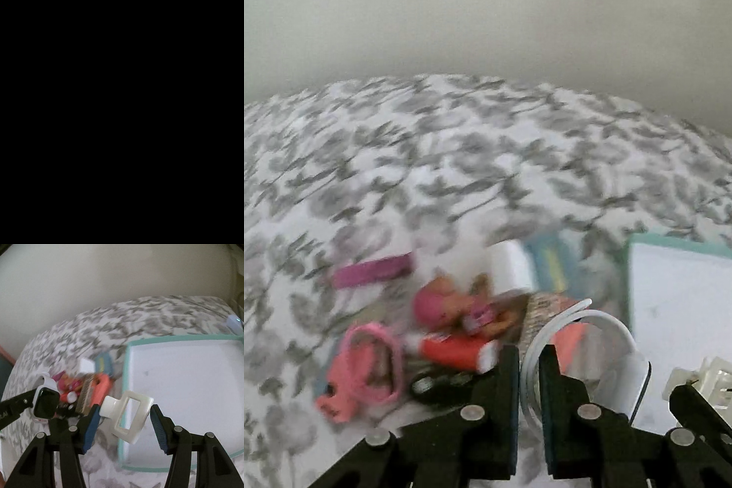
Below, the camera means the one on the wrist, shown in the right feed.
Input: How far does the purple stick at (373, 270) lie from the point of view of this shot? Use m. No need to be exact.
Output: 0.25 m
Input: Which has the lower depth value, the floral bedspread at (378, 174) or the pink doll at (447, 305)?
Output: the pink doll
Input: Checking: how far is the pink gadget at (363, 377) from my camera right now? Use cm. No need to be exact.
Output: 20 cm
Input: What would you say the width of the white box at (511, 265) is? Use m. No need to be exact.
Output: 0.04 m
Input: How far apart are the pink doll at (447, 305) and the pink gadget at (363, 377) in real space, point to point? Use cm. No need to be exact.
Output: 9 cm
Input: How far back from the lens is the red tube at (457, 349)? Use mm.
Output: 200 mm
